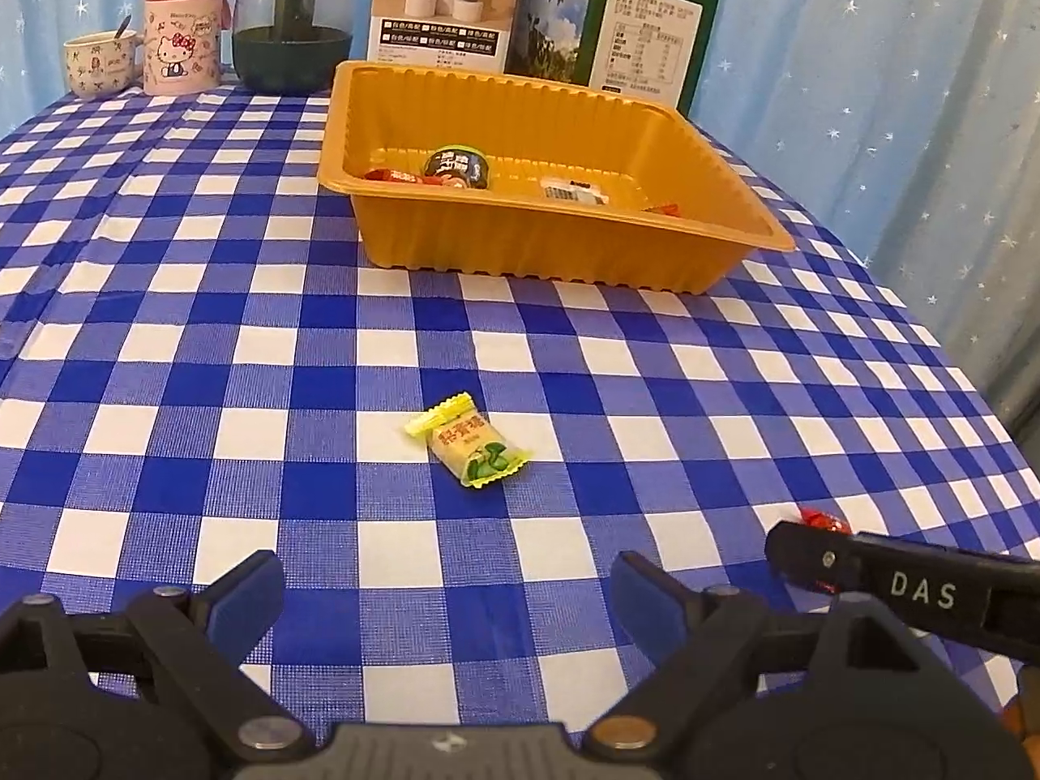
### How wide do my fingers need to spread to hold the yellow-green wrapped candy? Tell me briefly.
The yellow-green wrapped candy is approximately 2.5 cm in width.

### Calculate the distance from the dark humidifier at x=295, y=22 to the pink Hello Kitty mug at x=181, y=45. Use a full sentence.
The actual distance between the dark humidifier and the pink Hello Kitty mug is close to 12.1 cm.

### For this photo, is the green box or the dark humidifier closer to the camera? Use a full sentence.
Of the dark humidifier and the green box, the one nearer the lens is the green box.

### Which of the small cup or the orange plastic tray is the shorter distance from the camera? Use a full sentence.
Of the two, the small cup and the orange plastic tray, the one nearest the camera is the orange plastic tray.

